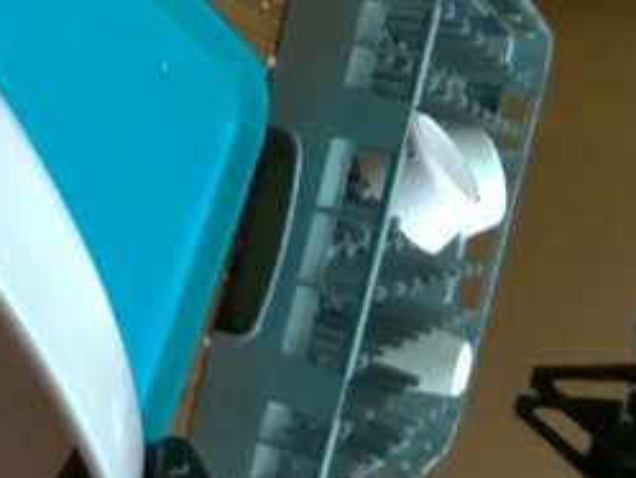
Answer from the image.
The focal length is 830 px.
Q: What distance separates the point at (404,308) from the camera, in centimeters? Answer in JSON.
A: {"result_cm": 79.7}
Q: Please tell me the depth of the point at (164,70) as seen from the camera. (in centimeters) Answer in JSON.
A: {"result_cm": 45.4}
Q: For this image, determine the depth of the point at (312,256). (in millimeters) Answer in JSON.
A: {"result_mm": 584}
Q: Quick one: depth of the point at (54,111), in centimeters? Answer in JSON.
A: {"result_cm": 37.5}
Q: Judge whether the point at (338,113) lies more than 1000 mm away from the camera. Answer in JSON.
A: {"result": false}
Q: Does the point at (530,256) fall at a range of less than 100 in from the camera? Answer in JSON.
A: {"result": true}
